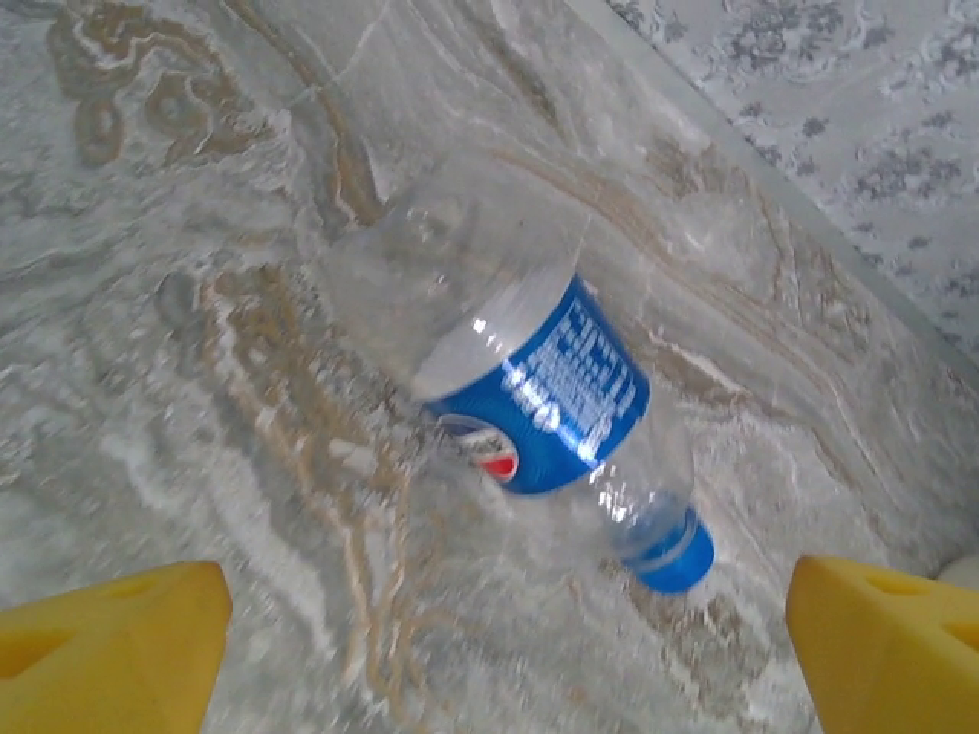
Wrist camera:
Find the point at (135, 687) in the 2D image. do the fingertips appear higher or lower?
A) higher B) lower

A)

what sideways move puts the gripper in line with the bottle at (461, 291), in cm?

left 1.1 centimeters

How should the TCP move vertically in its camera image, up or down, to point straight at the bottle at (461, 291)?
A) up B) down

A)

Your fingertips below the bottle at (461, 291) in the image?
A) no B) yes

B)

